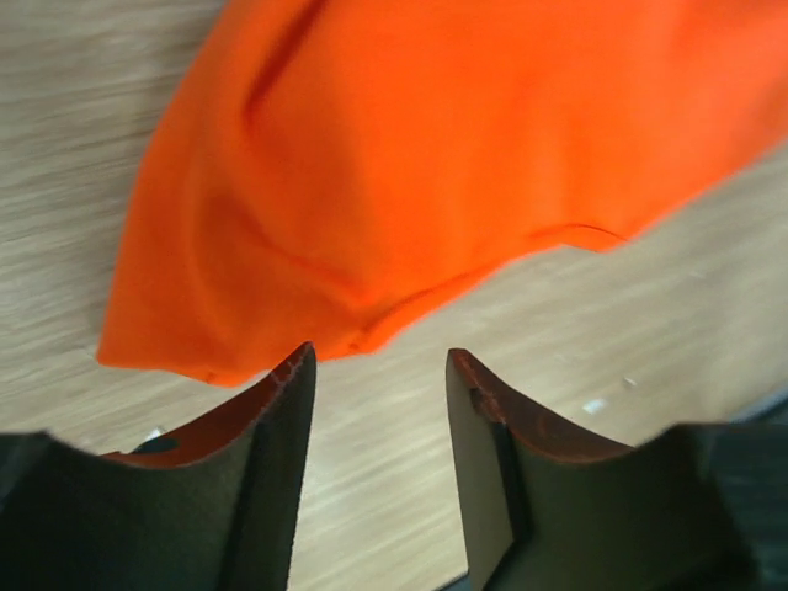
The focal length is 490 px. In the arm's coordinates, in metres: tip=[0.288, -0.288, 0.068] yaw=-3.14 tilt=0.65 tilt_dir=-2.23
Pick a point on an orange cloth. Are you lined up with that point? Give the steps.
Orange cloth: pixel (353, 156)
Where the gripper would land if it went straight down: (332, 303)
Offset right in the picture ≈ 0.009 m
Offset up in the picture ≈ 0.056 m
Picture right, in the arm's axes = (cos(yaw), sin(yaw)) = (cos(-3.14), sin(-3.14)) = (-1.000, -0.002)
Picture up, in the arm's axes = (-sin(yaw), cos(yaw)) = (0.002, -1.000)
Move = offset right * picture right + offset up * picture up = 0.009 * (-1.000, -0.002) + 0.056 * (0.002, -1.000) = (-0.009, -0.056) m
New position = tip + move = (0.288, -0.288) + (-0.009, -0.056) = (0.279, -0.344) m
Length of the move = sqrt((-0.009)^2 + (-0.056)^2) = 0.057 m
Lined up (within 0.02 m)? 0.057 >= 0.02, so no
